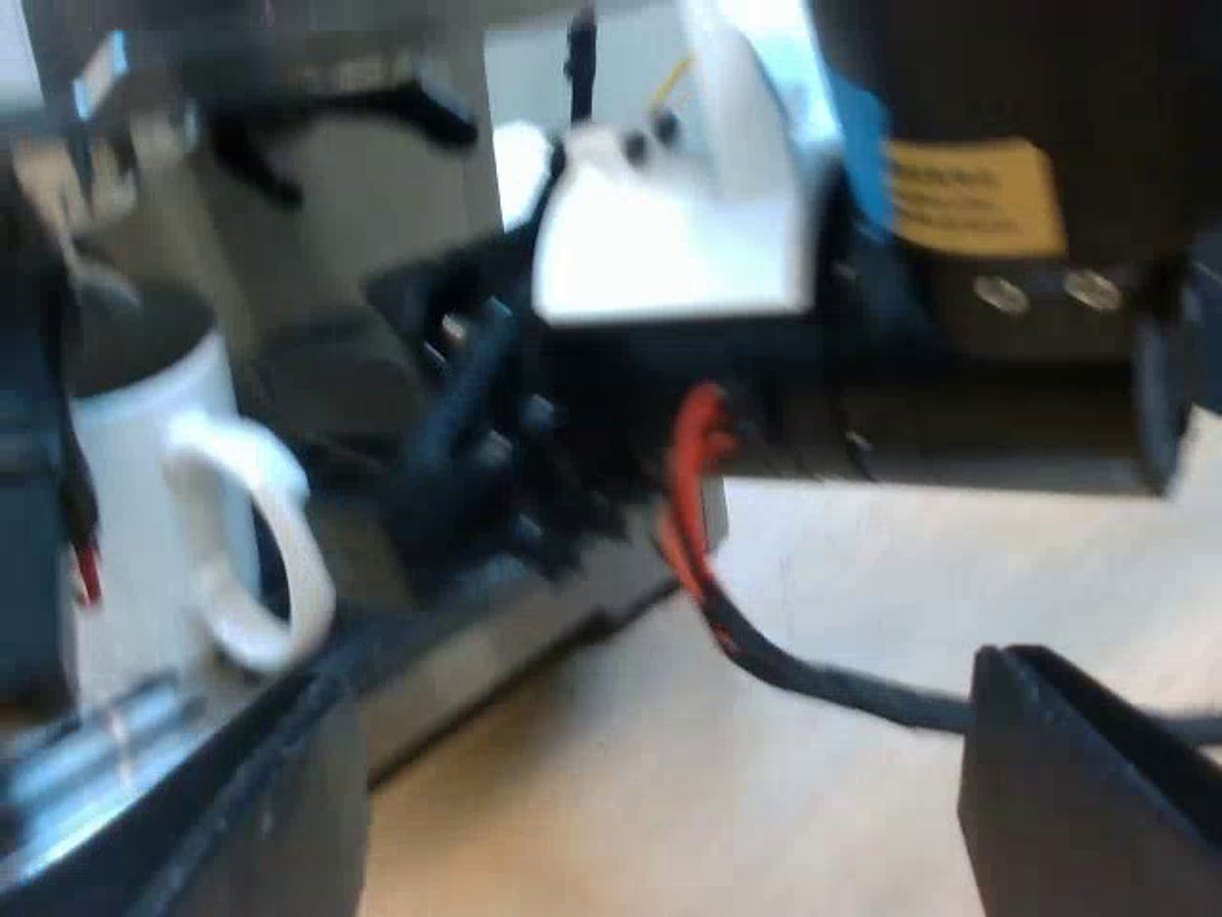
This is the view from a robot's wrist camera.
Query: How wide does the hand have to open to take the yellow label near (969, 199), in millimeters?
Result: Maybe 22 millimeters.
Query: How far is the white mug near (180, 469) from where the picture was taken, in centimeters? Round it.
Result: It's about 31 centimeters away.
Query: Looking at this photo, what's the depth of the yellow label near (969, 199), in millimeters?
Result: Roughly 152 millimeters from the viewpoint.
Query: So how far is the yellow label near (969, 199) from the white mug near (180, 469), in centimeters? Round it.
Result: 23 centimeters
